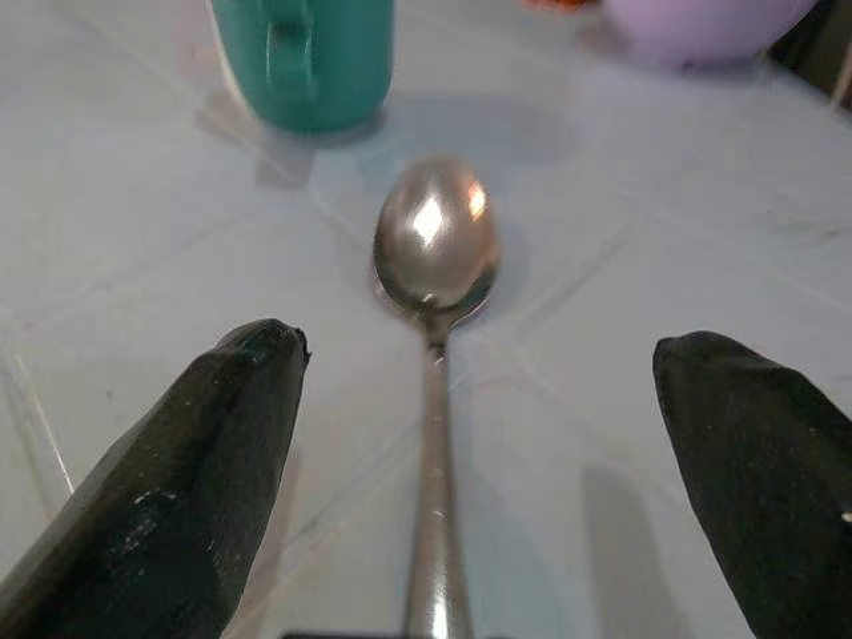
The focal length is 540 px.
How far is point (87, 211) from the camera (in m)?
0.197
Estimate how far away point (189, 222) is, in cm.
19.6
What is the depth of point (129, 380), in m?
0.143
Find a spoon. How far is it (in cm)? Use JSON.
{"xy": [435, 246], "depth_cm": 16.6}
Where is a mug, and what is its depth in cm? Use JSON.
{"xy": [309, 63], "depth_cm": 19.4}
